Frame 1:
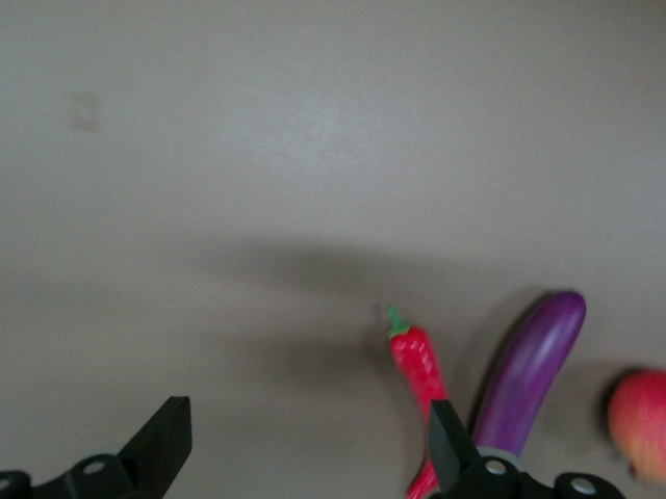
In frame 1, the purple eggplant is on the right.
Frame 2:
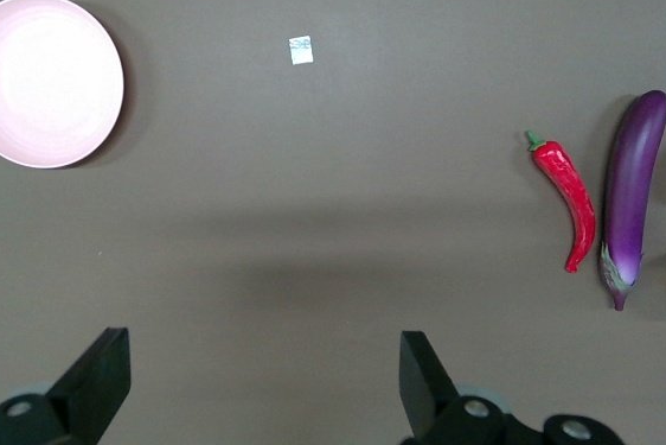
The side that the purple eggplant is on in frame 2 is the right.
